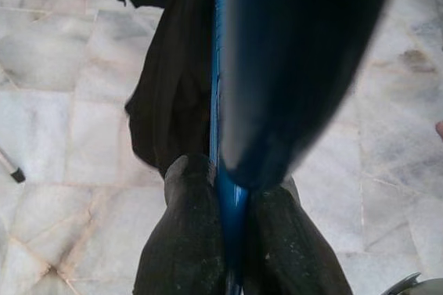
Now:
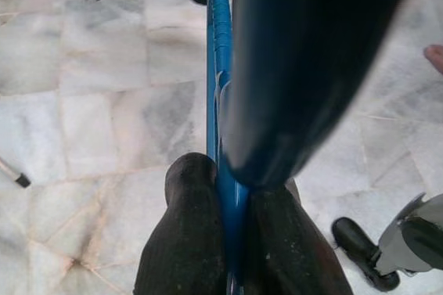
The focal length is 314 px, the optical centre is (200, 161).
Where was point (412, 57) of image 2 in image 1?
[423, 128]
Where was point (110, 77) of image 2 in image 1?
[127, 91]
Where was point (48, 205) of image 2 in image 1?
[37, 205]
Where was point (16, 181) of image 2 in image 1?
[12, 174]
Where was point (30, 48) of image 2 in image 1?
[55, 48]
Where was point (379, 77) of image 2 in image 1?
[389, 142]
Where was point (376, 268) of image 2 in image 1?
out of view
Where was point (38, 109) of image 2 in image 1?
[49, 108]
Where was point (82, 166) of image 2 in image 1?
[80, 172]
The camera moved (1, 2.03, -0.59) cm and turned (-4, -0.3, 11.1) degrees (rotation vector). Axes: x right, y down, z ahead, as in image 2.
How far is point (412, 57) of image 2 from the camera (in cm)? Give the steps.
Match in image 1: (423, 128)
Lens distortion: small
With the camera's turn undone = (423, 128) rotated by (4, 0.3, -11.1) degrees = (416, 62)
Disparity in y = 62 - 57 = 5 px, too small to triangulate
Depth: about 92.0 cm
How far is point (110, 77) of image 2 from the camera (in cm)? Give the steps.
Match in image 1: (127, 91)
Lens distortion: small
With the camera's turn undone = (127, 91) rotated by (4, 0.3, -11.1) degrees = (113, 83)
Disparity in y = 83 - 77 = 6 px, too small to triangulate
Depth: about 93.2 cm
